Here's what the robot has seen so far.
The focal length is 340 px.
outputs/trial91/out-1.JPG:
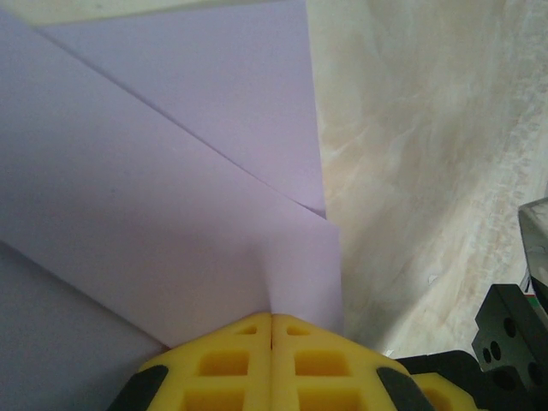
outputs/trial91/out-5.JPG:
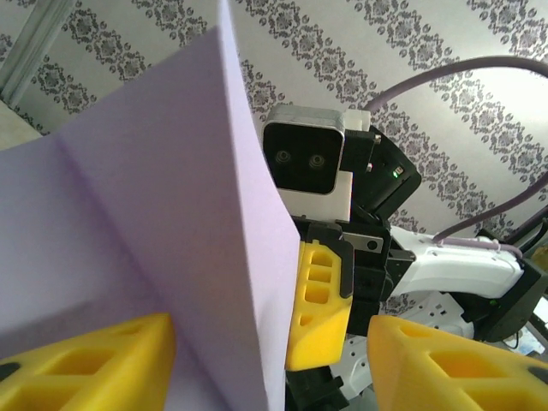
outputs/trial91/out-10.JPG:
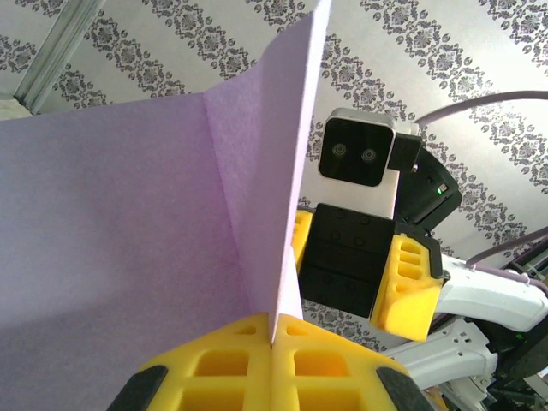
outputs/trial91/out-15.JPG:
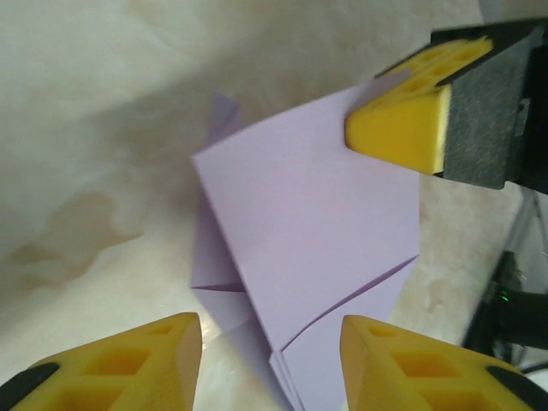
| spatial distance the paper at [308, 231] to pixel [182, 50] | 106 mm |
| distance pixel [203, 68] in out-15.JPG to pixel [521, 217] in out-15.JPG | 582 mm |
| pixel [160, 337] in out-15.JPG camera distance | 76 mm |
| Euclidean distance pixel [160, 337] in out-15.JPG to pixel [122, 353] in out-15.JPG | 8 mm |
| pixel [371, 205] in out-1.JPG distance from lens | 123 mm |
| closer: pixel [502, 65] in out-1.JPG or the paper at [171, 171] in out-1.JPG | the paper at [171, 171] in out-1.JPG |
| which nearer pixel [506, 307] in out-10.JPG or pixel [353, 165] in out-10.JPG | pixel [353, 165] in out-10.JPG |
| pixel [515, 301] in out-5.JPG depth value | 391 mm |
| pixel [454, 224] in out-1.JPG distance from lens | 202 mm |
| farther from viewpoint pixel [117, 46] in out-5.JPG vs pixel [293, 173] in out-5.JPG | pixel [117, 46] in out-5.JPG |
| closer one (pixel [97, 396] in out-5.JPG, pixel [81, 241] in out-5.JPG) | pixel [97, 396] in out-5.JPG |
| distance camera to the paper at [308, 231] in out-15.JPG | 145 mm |
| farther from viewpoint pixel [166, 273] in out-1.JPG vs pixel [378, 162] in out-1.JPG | pixel [378, 162] in out-1.JPG |
